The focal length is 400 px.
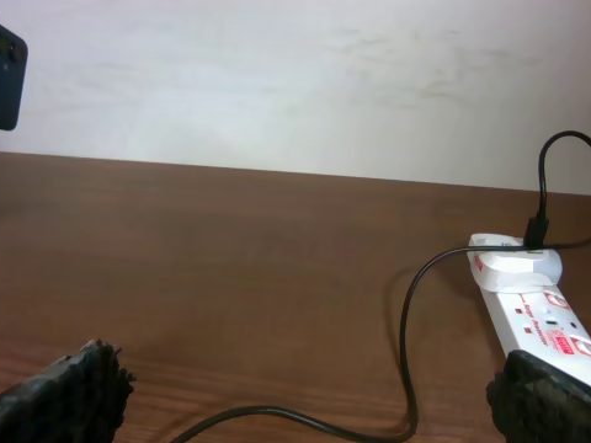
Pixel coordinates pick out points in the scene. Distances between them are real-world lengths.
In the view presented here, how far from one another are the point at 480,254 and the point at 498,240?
23 mm

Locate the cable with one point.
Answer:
(403, 357)

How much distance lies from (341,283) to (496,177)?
1.162 ft

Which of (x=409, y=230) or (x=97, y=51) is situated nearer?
(x=409, y=230)

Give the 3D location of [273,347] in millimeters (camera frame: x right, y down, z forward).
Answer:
(-17, 100, 318)

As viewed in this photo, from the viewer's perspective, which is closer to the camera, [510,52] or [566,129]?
[510,52]

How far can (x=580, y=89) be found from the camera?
1.704 feet

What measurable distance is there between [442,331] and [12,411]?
32.5cm

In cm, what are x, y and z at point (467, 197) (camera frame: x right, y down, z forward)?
(24.8, -3.5, 56.6)

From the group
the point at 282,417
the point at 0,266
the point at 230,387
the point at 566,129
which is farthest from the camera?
the point at 566,129

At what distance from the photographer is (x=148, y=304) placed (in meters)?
0.360

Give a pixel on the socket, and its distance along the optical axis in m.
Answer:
[544, 323], 0.307 m

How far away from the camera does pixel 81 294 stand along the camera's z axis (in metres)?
0.371

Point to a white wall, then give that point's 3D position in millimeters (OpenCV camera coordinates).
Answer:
(291,74), at (-6, -206, 558)

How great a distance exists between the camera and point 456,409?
0.270 m

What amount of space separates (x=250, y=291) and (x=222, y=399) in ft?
0.385

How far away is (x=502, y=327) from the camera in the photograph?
0.317 m

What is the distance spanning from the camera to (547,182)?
585 millimetres

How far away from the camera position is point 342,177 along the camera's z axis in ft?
2.027

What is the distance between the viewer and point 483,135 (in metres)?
0.565
